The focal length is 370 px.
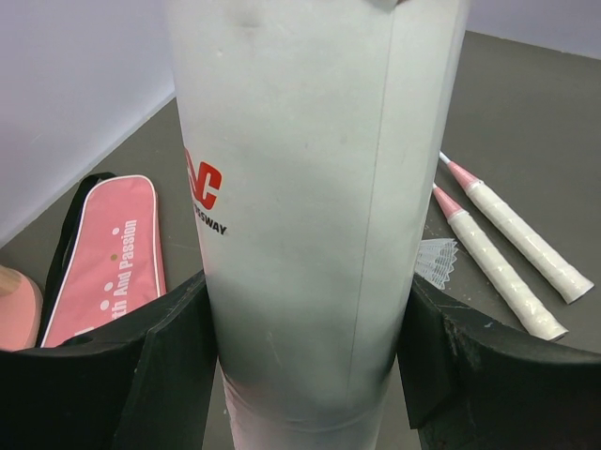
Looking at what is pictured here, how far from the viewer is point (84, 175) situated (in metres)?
0.577

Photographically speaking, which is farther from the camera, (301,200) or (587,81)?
(587,81)

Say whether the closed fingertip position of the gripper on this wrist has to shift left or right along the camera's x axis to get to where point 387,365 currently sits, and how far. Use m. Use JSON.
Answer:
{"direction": "right", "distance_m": 0.024}

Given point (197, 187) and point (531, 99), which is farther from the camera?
point (531, 99)

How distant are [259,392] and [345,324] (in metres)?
0.038

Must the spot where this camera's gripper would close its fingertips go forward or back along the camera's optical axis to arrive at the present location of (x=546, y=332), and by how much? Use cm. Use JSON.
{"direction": "forward", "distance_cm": 19.3}

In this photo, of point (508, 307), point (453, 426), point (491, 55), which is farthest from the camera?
point (491, 55)

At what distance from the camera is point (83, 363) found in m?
0.055

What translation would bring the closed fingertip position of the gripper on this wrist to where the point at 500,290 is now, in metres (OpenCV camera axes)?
(0.204, 0.048, 0.232)

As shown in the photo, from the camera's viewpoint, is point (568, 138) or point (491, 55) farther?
point (491, 55)

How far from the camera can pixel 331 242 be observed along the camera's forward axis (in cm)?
7.5

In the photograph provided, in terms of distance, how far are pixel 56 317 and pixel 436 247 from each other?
45.3 centimetres

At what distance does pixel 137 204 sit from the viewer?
49.7 cm

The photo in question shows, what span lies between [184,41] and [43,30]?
58.4 cm

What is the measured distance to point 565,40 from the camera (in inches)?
23.46

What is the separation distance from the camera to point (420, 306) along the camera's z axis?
103mm

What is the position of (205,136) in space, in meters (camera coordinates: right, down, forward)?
(-0.019, -0.017, 0.071)

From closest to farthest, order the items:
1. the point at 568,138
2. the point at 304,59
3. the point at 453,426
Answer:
the point at 304,59 < the point at 453,426 < the point at 568,138

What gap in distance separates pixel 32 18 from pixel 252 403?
0.592 meters

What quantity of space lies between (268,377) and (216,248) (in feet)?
0.134

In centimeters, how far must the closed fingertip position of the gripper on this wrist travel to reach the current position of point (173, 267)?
35.9

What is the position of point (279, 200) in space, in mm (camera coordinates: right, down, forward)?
(-5, -5, 71)

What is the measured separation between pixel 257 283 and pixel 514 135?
0.529 m

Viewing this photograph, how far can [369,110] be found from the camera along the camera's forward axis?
6.2cm

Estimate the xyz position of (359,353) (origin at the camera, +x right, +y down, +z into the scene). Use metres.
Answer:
(0.014, 0.034, 0.097)

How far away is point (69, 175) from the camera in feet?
1.954

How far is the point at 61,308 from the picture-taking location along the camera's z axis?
0.435 metres
